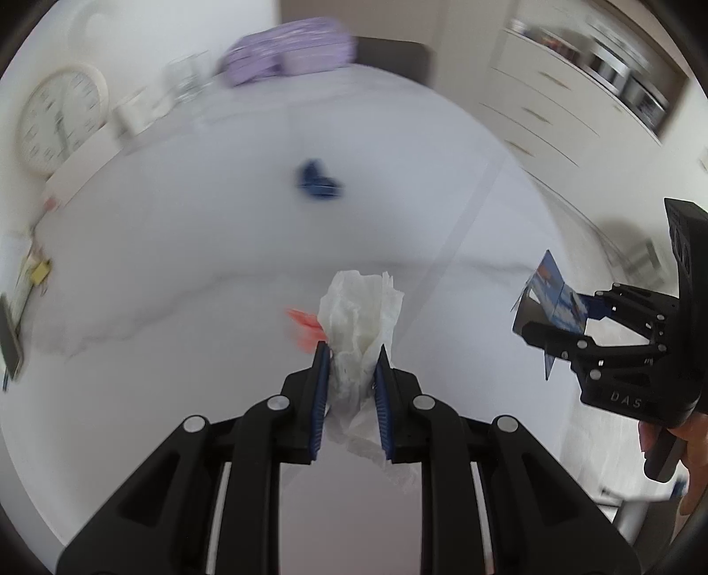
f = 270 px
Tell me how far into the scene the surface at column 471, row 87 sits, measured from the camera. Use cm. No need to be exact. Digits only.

129

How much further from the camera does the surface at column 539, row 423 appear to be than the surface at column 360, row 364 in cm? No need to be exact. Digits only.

10

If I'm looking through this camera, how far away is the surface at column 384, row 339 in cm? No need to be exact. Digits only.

12

